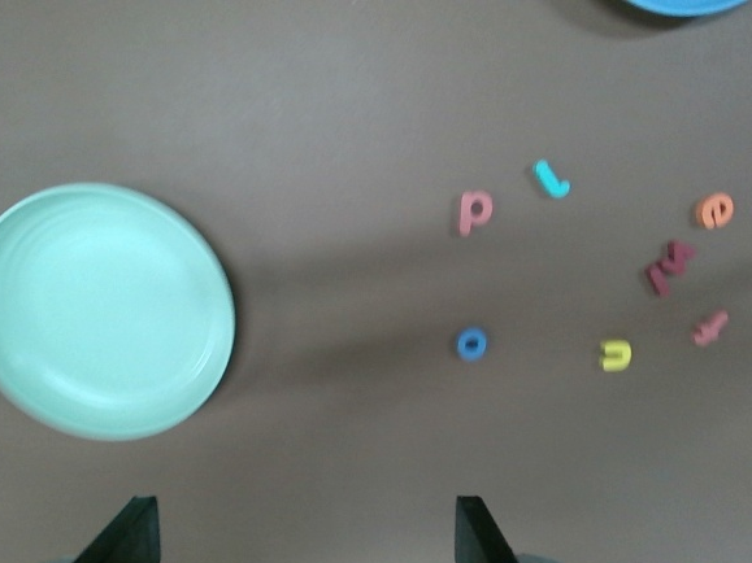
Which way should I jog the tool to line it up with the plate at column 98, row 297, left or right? left
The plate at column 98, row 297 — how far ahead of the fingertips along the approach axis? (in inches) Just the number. 9.2
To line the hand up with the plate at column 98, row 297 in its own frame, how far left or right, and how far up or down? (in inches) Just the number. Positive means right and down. (-7.1, -2.3)
